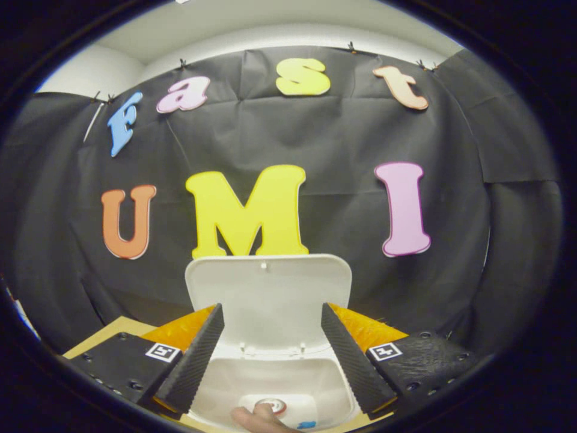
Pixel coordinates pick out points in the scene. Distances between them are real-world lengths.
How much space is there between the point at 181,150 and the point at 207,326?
2.007 feet

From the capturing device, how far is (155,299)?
0.510m

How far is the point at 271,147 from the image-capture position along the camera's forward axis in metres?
0.529

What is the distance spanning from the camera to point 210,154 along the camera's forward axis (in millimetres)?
526

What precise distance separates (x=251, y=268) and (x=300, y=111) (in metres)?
0.559

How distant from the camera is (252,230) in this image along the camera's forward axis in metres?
0.521

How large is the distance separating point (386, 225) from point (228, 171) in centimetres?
48.6

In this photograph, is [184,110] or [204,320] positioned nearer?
[204,320]

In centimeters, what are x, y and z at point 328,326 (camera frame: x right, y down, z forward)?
(3.2, 9.3, 12.0)

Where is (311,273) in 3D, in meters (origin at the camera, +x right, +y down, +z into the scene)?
(0.024, 0.068, 0.193)

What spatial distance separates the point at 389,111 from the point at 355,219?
44.6 cm

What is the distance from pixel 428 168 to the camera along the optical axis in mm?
469

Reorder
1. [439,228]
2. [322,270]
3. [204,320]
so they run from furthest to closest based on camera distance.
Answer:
[439,228], [322,270], [204,320]

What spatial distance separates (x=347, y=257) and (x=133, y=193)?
2.476 ft

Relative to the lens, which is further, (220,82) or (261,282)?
(220,82)

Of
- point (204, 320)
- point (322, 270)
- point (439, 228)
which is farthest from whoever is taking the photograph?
point (439, 228)

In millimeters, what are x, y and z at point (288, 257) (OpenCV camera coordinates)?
(0, 46, 190)

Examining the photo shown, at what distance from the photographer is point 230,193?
522 mm

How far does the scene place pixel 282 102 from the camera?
20.69 inches

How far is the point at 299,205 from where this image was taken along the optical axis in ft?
1.709

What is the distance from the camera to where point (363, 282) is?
0.502 meters

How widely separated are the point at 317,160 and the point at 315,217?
0.185 metres

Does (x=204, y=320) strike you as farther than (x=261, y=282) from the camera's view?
No
